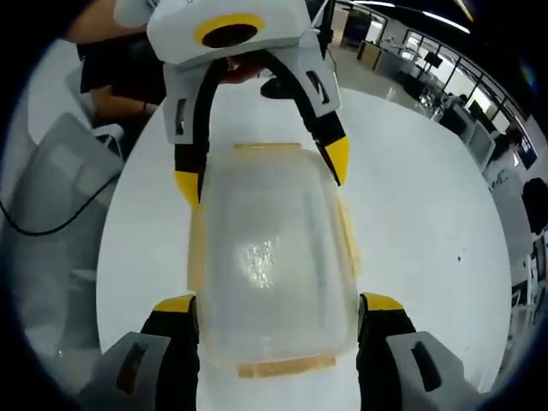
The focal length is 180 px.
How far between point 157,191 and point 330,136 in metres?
0.221

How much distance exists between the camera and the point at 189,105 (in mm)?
100

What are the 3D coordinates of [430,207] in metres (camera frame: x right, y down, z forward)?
(0.282, -0.006, 0.244)

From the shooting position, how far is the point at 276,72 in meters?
0.099

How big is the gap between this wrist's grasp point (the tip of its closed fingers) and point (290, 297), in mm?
17

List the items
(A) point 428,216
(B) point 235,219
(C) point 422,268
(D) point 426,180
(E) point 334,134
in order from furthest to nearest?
(D) point 426,180 > (A) point 428,216 > (C) point 422,268 > (B) point 235,219 > (E) point 334,134

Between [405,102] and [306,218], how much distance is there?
3816 mm

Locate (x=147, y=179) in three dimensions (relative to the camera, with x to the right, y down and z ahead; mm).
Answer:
(-190, -46, 215)

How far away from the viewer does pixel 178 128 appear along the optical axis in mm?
113

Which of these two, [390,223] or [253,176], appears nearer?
[253,176]

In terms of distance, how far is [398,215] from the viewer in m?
0.227

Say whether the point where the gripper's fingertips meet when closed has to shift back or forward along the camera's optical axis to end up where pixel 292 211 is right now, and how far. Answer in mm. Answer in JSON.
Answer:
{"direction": "forward", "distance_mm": 41}

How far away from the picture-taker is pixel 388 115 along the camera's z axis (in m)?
0.376

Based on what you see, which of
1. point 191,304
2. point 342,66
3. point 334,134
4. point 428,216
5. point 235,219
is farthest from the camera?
point 342,66

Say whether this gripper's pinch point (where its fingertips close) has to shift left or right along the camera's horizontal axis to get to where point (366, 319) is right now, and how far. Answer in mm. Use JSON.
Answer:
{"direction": "right", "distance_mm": 34}

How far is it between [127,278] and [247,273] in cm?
15.9

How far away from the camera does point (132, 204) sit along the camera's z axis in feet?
0.641

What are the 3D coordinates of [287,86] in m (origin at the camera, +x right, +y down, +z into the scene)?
(0.008, -0.088, 0.106)

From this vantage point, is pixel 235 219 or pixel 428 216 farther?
pixel 428 216

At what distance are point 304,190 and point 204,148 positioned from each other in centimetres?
10.2

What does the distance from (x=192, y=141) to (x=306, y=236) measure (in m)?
0.125

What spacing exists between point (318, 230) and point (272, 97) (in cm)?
30.7

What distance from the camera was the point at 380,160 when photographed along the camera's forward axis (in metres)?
0.276

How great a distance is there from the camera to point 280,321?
0.125 m

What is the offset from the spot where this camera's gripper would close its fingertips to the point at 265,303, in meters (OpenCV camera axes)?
(-0.020, 0.019, 0.004)

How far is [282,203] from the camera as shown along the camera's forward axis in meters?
0.171

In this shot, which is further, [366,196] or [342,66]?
[342,66]
